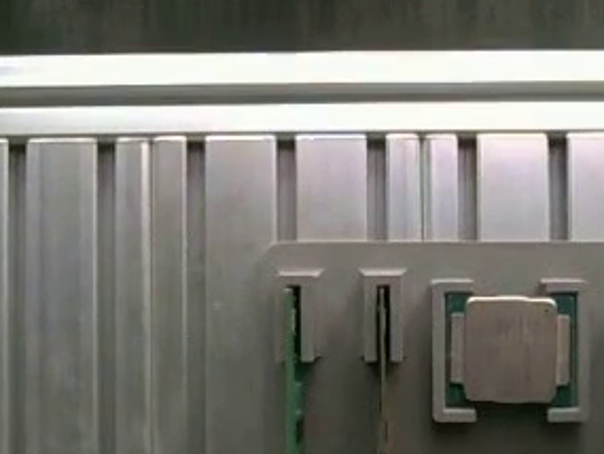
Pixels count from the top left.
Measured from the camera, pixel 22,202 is 385 millimetres away.
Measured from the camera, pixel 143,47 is 1248 millimetres away.
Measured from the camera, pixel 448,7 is 1236 millimetres away.
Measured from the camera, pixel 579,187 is 360 millimetres away.
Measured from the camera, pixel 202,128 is 375 millimetres away.
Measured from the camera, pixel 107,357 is 371 millimetres away.
